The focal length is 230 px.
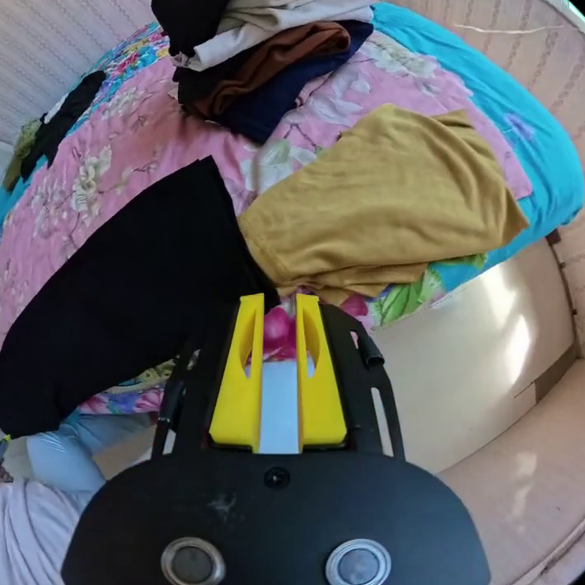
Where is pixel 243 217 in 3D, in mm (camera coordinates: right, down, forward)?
(-49, -76, 224)

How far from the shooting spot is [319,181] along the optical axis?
21.9 cm

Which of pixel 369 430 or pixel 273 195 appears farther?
pixel 273 195

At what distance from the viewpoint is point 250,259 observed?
0.213 meters

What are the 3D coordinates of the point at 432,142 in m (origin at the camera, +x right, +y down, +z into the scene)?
(0.161, -0.168, 0.203)

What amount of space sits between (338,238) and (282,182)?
3.41 inches

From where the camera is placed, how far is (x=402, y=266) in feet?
0.687

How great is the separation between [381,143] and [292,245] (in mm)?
155

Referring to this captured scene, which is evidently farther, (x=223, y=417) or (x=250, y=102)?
(x=250, y=102)

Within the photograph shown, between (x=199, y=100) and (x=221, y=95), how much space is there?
0.102 ft

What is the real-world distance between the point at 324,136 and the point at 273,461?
302mm

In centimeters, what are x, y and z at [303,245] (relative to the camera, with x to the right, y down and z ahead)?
(1.0, -4.2, 20.6)

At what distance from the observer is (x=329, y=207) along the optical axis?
208 millimetres

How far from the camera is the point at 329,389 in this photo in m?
0.072

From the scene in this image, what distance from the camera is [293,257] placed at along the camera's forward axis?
20.6cm

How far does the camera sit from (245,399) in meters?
0.067

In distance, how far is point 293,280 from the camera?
213 millimetres

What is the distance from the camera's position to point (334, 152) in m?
0.224

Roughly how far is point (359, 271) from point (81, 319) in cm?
32.3

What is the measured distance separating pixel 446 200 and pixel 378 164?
0.257 feet

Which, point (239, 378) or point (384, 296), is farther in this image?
point (384, 296)
